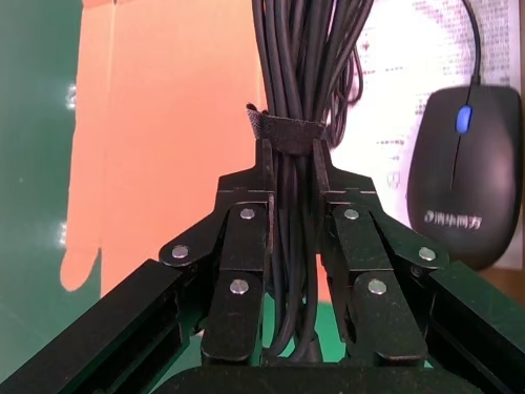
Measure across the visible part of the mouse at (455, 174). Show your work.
True size: about 6.0 cm
Edge pixels: (410, 172), (522, 179)
Size in pixels = sqrt((522 - 410)^2 + (179 - 172)^2) = 112 px
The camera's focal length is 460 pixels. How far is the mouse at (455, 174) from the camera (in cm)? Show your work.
Distance from the camera = focal length * true size / size in pixels = 460 * 6.0 / 112 = 24.6 cm
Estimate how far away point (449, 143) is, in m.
0.263
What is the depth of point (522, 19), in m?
0.250
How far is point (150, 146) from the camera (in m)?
0.445
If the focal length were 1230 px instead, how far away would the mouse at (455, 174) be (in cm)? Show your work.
Distance from the camera = focal length * true size / size in pixels = 1230 * 6.0 / 112 = 65.9 cm
